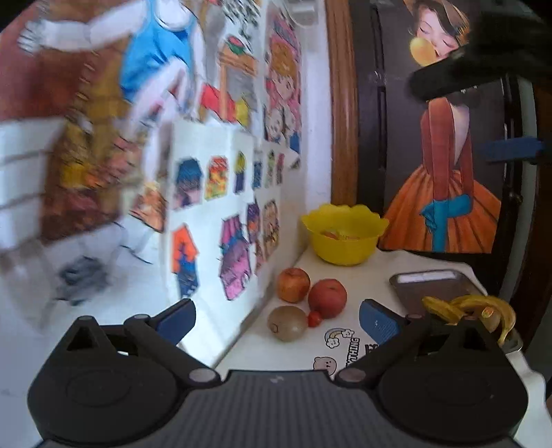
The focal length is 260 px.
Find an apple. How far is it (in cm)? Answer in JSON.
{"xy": [328, 294], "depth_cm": 41.5}
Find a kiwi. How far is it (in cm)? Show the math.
Location: (286, 321)
Opposite edges: (271, 312), (303, 332)
Apparent span = sqrt((303 - 271)^2 + (332 - 312)^2) = 38 px
Physical span: about 5.6 cm
Depth = focal length * physical span / apparent span = 260 * 5.6 / 38 = 38.3 cm
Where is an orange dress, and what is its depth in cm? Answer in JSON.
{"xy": [435, 179], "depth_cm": 84.1}
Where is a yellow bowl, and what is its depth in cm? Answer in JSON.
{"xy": [357, 227], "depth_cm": 70.5}
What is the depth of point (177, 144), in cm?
21.2
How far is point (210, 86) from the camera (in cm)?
24.5
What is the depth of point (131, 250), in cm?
18.0
